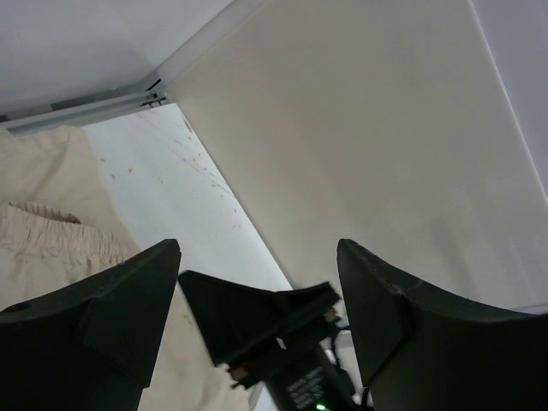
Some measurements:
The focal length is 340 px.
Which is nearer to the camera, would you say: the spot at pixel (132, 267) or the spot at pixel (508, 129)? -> The spot at pixel (132, 267)
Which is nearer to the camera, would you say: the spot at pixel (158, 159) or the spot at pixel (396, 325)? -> The spot at pixel (396, 325)
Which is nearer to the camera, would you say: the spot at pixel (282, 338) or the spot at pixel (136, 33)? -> The spot at pixel (282, 338)
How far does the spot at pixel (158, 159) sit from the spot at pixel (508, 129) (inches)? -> Around 23.9 in
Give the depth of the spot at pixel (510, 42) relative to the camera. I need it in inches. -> Around 19.8 in
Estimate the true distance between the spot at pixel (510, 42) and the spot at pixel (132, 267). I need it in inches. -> Around 24.7 in
